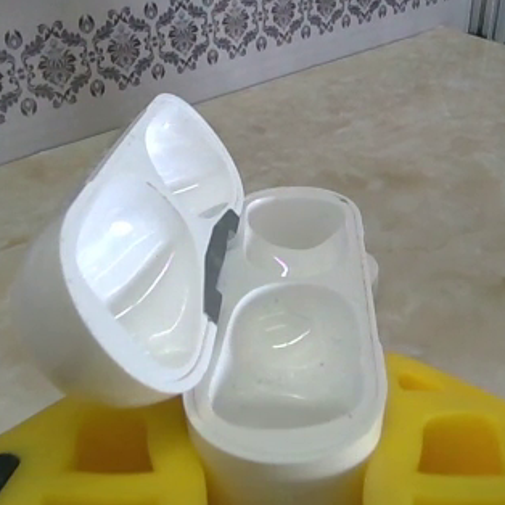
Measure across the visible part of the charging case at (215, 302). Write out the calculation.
Actual span ~ 4.4 cm
Edge pixels: (79, 191), (379, 437)
Apparent span = sqrt((379 - 79)**2 + (437 - 191)**2) = 388 px
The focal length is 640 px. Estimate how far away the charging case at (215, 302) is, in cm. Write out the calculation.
Depth = focal length * actual span / apparent span = 640 * 4.4 / 388 = 7.3 cm
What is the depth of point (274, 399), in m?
0.07
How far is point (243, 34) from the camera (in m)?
0.62
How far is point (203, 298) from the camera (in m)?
0.08
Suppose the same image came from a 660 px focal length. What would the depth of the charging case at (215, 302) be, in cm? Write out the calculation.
Depth = focal length * actual span / apparent span = 660 * 4.4 / 388 = 7.5 cm
